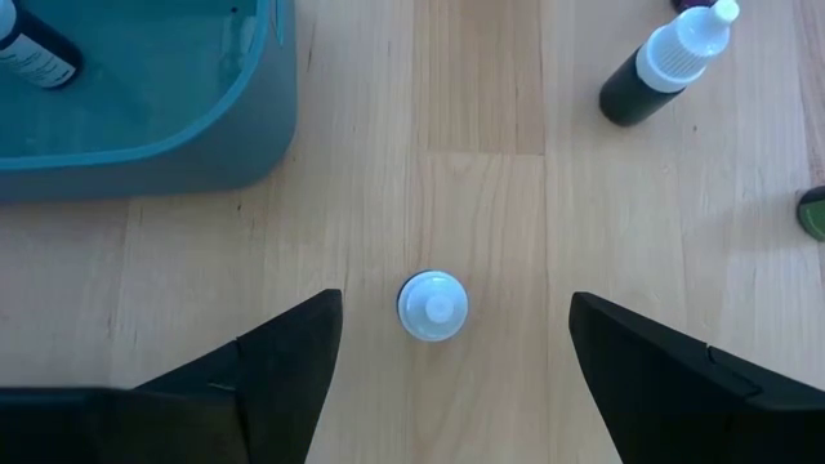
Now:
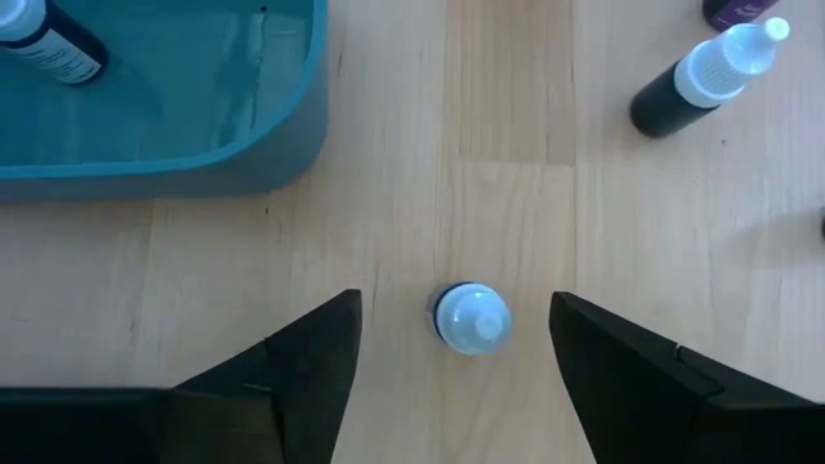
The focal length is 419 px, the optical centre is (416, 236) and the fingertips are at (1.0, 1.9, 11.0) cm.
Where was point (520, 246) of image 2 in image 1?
[490, 235]
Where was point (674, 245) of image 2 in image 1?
[647, 232]
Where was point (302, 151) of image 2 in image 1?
[269, 142]
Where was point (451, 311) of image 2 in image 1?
[407, 298]
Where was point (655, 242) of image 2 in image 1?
[627, 230]
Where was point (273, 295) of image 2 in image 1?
[246, 291]
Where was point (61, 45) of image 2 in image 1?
[33, 49]
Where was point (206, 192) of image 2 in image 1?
[173, 189]
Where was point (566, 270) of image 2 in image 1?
[537, 258]
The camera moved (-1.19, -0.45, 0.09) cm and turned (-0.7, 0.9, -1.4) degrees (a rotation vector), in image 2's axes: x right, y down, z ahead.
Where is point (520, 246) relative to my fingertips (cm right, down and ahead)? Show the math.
Match in image 1: (490, 235)
Lens distortion: small
Corrected for the turn = (490, 235) rotated by (0.7, -0.9, 1.4) degrees = (483, 232)
Parallax in x = 483 - 520 = -37 px
Pixels from centre = 483 - 416 = 67 px
Depth = (focal length * move right - pixels from centre * move ahead) / parallax = (419 * (-1.19) - 67 * 0.09) / (-37) = (-498.61 - 6.03) / (-37) = -504.64 / (-37) = 13.6 cm
Right of the camera = (x - centre x) * depth / focal length = (520 - 416) * 13.6 / 419 = 3.4 cm
Down from the camera = (y - centre y) * depth / focal length = (246 - 236) * 13.6 / 419 = 0.3 cm
Offset = (right, down, depth) - fingertips = (3.4, 0.3, 13.6) - (1.0, 1.9, 11.0) = (2.4, -1.6, 2.6) cm
Is that point where the fingertips would close? no
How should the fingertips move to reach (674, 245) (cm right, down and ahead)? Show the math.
Match in image 1: (647, 232)
Lens distortion: small
Corrected for the turn = (647, 232) rotated by (0.7, -0.9, 1.4) degrees = (639, 232)
Parallax in x = 639 - 674 = -35 px
Pixels from centre = 639 - 416 = 223 px
Depth = (focal length * move right - pixels from centre * move ahead) / parallax = (419 * (-1.19) - 223 * 0.09) / (-35) = (-498.61 - 20.07) / (-35) = -518.68 / (-35) = 14.8 cm
Right of the camera = (x - centre x) * depth / focal length = (674 - 416) * 14.8 / 419 = 9.1 cm
Down from the camera = (y - centre y) * depth / focal length = (245 - 236) * 14.8 / 419 = 0.3 cm
Offset = (right, down, depth) - fingertips = (9.1, 0.3, 14.8) - (1.0, 1.9, 11.0) = (8.1, -1.6, 3.8) cm
Is that point where the fingertips would close? no
